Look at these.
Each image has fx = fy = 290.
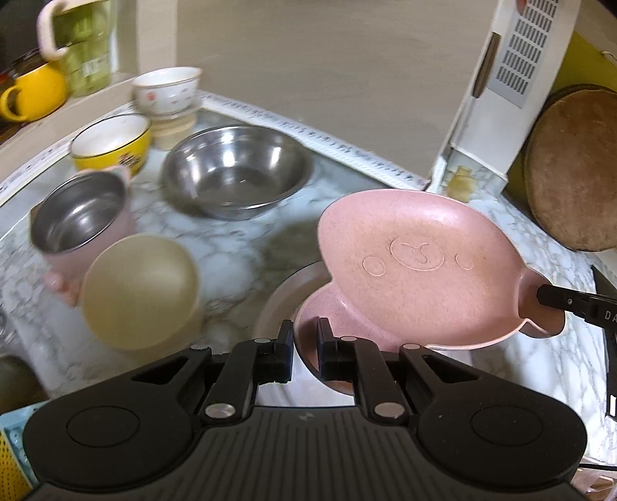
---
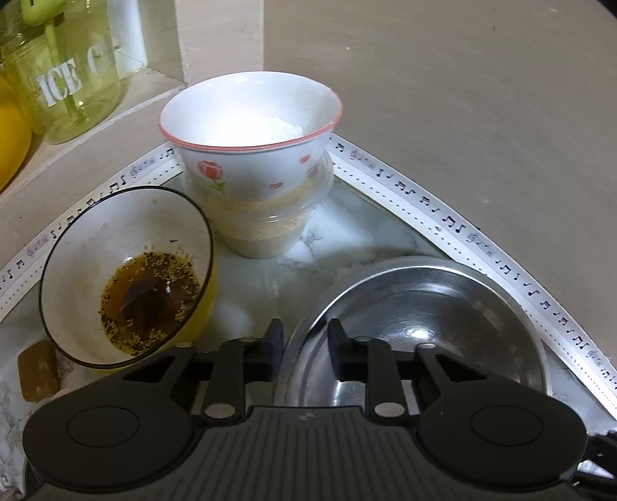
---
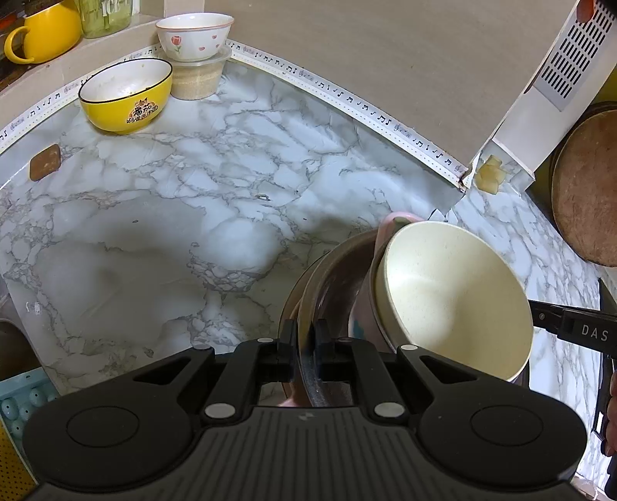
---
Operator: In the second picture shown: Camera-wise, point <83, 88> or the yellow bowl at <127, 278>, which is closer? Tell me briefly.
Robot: Going with point <83, 88>.
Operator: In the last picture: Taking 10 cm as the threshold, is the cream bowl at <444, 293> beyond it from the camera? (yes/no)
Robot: yes
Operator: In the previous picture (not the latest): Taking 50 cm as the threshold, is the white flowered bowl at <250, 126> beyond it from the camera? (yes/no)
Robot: no
